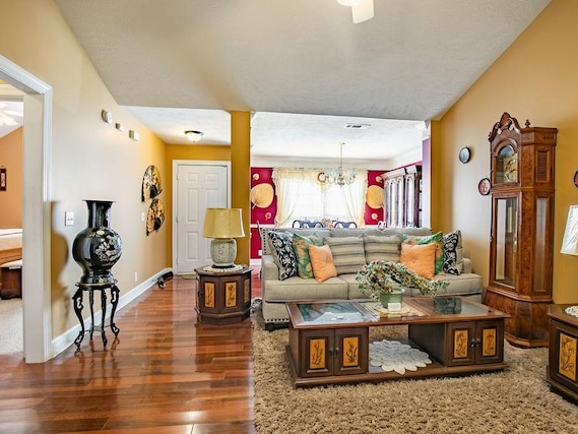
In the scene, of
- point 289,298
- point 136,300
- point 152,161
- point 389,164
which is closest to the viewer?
point 289,298

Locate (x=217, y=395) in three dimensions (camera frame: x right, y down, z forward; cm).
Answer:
(-45, 113, 210)

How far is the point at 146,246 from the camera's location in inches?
196

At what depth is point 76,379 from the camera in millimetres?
2306

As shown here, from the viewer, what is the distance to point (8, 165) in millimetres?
6534

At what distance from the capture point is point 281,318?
129 inches

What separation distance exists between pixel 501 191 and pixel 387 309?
175cm

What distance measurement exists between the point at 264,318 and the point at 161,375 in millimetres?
1152

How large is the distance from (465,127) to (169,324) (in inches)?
161

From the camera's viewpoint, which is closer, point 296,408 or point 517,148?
point 296,408

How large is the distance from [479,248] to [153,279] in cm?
462

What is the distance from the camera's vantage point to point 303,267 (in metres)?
3.44

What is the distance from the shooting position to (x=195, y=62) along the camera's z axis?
332 centimetres

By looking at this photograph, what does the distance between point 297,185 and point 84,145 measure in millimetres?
4871

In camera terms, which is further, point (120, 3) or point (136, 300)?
point (136, 300)

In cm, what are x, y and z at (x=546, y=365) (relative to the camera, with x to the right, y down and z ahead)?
(193, 111, 249)

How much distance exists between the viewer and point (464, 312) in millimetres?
2451

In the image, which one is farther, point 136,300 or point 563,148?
point 136,300

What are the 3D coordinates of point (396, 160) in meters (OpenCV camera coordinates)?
(2.42, -1.28, 7.43)

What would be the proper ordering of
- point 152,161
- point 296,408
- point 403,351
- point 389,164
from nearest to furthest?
point 296,408, point 403,351, point 152,161, point 389,164

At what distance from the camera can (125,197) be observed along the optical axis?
4.21 metres

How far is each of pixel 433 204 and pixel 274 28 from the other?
10.0 feet

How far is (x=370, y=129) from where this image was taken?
529 cm
